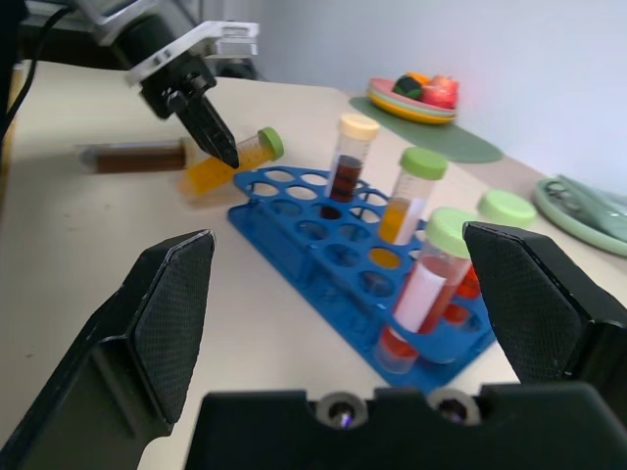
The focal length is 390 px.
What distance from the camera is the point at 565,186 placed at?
0.536 meters

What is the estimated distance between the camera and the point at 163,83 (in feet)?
1.021

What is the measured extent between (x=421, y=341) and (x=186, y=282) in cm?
18.8

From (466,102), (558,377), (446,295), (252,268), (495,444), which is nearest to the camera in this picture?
(495,444)

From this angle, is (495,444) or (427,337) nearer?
(495,444)

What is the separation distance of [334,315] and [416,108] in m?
0.584

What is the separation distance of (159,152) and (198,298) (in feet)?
1.177

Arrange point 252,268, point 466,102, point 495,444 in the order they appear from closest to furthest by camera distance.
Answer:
point 495,444, point 252,268, point 466,102

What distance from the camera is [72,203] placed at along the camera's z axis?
0.343 metres

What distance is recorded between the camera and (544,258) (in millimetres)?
72

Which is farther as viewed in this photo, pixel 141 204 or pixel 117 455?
pixel 141 204

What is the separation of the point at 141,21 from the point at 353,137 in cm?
18.2

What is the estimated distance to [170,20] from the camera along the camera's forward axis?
29.0 centimetres

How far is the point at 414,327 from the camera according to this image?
23.6cm

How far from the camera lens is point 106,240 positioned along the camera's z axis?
31.3cm

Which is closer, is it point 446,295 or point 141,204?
point 446,295

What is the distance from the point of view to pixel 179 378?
75 millimetres

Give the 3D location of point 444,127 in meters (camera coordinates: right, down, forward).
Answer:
(0.283, -0.223, 0.806)

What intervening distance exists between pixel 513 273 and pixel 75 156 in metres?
0.450

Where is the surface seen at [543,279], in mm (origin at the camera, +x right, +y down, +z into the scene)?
(42, 8, 69)

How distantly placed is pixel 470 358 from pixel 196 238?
0.257m

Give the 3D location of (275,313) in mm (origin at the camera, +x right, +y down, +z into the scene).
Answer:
(-24, 59, 290)

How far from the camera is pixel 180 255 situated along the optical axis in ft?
0.261
